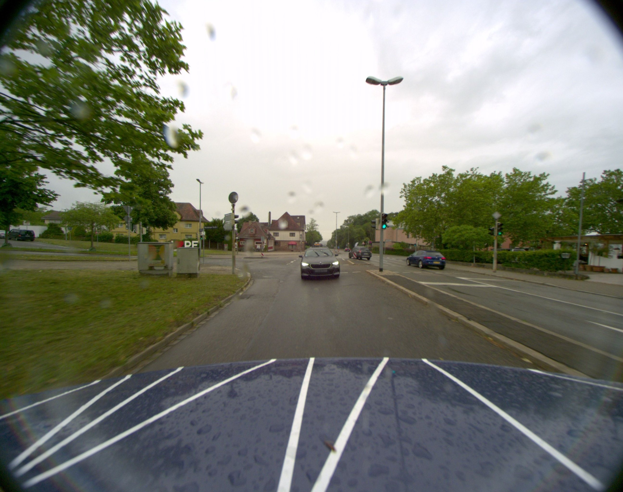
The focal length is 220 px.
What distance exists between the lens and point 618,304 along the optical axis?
748 cm

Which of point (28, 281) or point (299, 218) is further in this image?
point (299, 218)

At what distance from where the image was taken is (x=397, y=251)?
48.0 m

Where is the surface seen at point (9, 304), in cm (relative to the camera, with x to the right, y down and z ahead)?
(-657, 121, 475)

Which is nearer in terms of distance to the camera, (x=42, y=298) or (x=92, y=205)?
(x=42, y=298)

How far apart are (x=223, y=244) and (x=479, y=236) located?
4414 cm

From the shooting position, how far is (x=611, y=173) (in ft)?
107

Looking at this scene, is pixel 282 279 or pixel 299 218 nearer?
pixel 282 279

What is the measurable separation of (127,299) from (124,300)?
0.14 meters

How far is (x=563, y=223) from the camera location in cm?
2678

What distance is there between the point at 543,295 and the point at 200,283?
13.3 meters

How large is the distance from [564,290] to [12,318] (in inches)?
699

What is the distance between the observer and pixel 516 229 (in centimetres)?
2558

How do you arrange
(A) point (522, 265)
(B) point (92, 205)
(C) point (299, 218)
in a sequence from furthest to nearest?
(C) point (299, 218) > (B) point (92, 205) > (A) point (522, 265)

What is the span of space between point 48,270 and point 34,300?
8.41m

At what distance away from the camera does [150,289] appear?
24.1ft

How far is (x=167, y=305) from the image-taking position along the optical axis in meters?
5.73

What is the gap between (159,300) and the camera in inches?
239

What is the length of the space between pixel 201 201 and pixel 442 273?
28877 mm

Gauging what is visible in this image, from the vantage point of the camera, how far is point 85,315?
15.1 ft

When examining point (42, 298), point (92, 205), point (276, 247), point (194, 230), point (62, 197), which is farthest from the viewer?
point (276, 247)

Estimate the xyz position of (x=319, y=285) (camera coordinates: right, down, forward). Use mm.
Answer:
(275, 1644, 9608)

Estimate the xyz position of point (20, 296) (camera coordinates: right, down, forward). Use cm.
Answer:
(-724, 118, 541)
